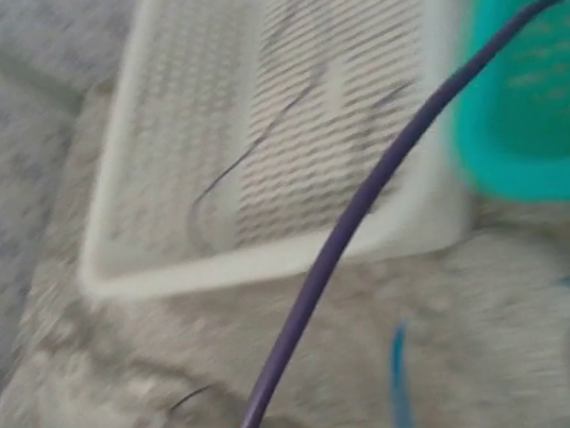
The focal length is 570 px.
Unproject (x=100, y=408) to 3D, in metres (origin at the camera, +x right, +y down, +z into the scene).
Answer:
(-0.165, 0.175, 0.482)

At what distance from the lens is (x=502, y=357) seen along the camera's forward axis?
0.275 m

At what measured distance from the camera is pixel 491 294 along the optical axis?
0.291 metres

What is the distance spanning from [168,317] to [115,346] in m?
0.080

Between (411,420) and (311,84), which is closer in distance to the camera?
(411,420)

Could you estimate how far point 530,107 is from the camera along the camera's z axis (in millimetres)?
223

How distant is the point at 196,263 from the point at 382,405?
0.416 ft

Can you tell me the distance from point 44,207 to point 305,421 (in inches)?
23.40

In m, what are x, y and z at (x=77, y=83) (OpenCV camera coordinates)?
(-0.304, -0.192, 0.809)

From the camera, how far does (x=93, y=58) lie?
0.747 m

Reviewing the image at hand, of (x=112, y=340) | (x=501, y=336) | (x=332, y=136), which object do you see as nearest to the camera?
(x=501, y=336)

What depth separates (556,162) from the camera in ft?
0.599

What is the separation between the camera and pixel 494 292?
29.0 cm

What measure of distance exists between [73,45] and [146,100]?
0.362m

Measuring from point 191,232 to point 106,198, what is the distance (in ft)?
0.226

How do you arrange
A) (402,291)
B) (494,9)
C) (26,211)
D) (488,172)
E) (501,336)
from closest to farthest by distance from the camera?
(488,172) < (494,9) < (501,336) < (402,291) < (26,211)

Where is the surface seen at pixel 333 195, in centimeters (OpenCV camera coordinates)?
(3.1, -1.1, 37.8)

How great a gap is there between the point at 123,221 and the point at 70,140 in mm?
505

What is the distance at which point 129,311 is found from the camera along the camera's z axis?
0.507 m

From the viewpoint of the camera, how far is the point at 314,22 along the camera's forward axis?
0.462 meters

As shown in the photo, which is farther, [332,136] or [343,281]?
[332,136]

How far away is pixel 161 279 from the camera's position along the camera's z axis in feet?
0.990

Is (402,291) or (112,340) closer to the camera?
(402,291)
